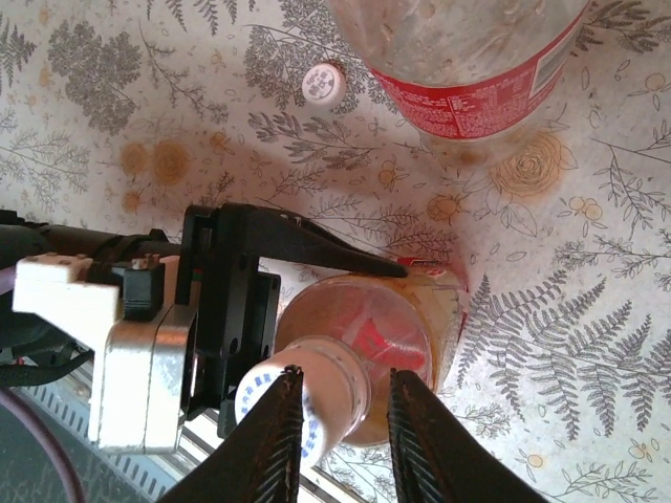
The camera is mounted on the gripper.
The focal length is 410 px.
### Quick check: is the white cap @ (325, 86) more than 7 cm wide? Reply YES or NO.
NO

### Which side of the image would the red label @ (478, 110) move toward on its way to the white cap @ (325, 86), the left or the right?
left

### camera-relative depth of the white cap @ (325, 86) versus the red label: closer or farther?
farther

